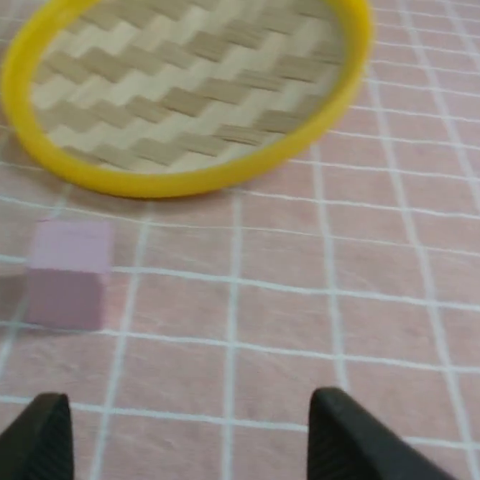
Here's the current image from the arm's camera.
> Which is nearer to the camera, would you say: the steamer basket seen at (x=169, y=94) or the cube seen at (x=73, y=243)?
the cube
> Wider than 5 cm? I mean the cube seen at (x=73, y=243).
no
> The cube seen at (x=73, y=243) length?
roughly 1.8 in
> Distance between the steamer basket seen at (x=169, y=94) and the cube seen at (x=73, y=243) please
roughly 7.0 in
